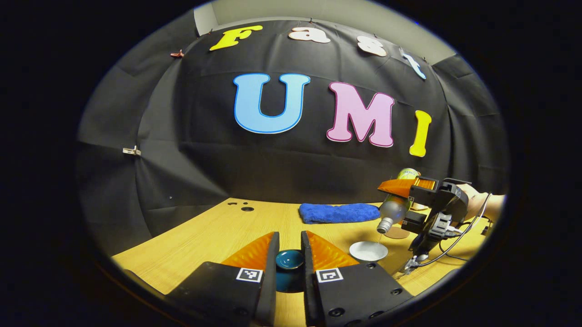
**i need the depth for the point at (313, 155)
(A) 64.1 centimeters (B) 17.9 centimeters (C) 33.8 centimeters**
A

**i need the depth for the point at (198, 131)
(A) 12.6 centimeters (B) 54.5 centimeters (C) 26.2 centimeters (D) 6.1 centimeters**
B

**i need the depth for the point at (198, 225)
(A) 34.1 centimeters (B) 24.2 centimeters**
A

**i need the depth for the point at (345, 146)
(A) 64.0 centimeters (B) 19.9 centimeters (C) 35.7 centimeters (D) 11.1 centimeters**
A

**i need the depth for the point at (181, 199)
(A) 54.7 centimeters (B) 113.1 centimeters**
A

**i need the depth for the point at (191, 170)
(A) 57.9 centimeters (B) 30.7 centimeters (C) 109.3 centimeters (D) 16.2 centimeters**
A

